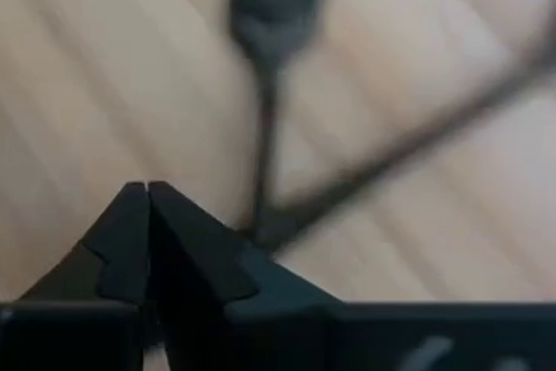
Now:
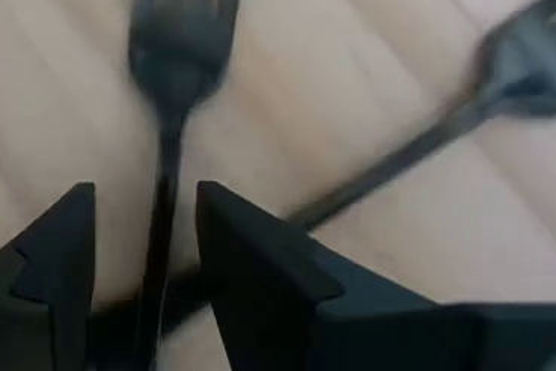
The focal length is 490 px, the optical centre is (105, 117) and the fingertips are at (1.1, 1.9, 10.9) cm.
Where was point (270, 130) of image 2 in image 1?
[356, 81]
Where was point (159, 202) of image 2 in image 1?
[258, 147]
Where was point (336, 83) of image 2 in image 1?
[419, 41]
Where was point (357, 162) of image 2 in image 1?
[434, 112]
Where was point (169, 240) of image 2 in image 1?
[271, 179]
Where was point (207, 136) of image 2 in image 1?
[298, 85]
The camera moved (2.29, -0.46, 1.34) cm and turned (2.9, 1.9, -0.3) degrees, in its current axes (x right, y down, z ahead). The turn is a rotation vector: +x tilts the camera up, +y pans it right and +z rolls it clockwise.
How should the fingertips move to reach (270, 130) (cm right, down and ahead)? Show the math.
Match in image 1: (356, 81)
Lens distortion: small
With the camera's turn undone = (356, 81) rotated by (-2.9, -1.9, 0.3) degrees = (335, 107)
Parallax in x = 335 - 270 = 65 px
Pixels from centre = 335 - 105 = 230 px
Depth = (focal length · move right - pixels from centre · move ahead) / parallax = (490 · 2.29 - 230 · 1.34) / 65 = (1122.1 - 308.2) / 65 = 813.9 / 65 = 12.5 cm
Right of the camera = (x - centre x) · depth / focal length = (270 - 105) · 12.5 / 490 = 4.2 cm
Down from the camera = (y - centre y) · depth / focal length = (130 - 117) · 12.5 / 490 = 0.3 cm
From the fingertips = (right, down, depth) - fingertips = (4.2, 0.3, 12.5) - (1.1, 1.9, 10.9) = (3.1, -1.6, 1.6) cm
Between the fingers? no
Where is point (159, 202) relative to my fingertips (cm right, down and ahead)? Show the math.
Match in image 1: (258, 147)
Lens distortion: small
With the camera's turn undone = (258, 147) rotated by (-2.9, -1.9, 0.3) degrees = (241, 172)
Parallax in x = 241 - 159 = 82 px
Pixels from centre = 241 - 105 = 136 px
Depth = (focal length · move right - pixels from centre · move ahead) / parallax = (490 · 2.29 - 136 · 1.34) / 82 = (1122.1 - 182.24) / 82 = 939.86 / 82 = 11.5 cm
Right of the camera = (x - centre x) · depth / focal length = (159 - 105) · 11.5 / 490 = 1.3 cm
Down from the camera = (y - centre y) · depth / focal length = (202 - 117) · 11.5 / 490 = 2.0 cm
From the fingertips = (right, down, depth) - fingertips = (1.3, 2.0, 11.5) - (1.1, 1.9, 10.9) = (0.2, 0.1, 0.6) cm
Between the fingers? yes
